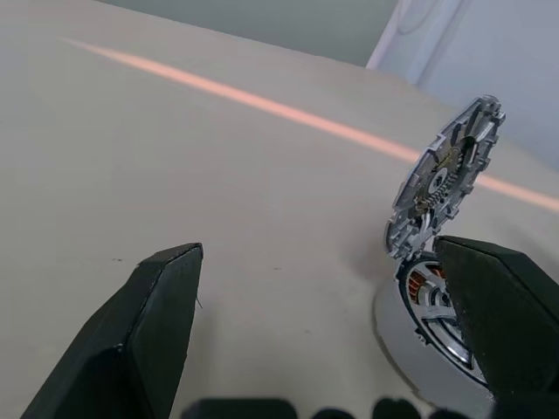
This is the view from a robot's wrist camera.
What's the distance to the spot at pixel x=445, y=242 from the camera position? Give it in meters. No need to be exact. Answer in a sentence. The spot at pixel x=445, y=242 appears at a camera distance of 0.10 m.
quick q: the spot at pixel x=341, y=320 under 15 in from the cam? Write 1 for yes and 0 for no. 1
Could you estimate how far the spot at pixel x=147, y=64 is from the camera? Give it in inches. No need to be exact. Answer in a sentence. Seen from the camera, the spot at pixel x=147, y=64 lies at a depth of 15 in.
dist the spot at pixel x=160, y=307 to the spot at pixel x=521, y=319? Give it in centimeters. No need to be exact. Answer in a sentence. The 3D distance between the spot at pixel x=160, y=307 and the spot at pixel x=521, y=319 comes to 7 cm.
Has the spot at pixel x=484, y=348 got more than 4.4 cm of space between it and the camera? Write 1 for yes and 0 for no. 1
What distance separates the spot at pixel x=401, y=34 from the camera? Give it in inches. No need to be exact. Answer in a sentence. Looking through the camera, the spot at pixel x=401, y=34 is about 39 in away.
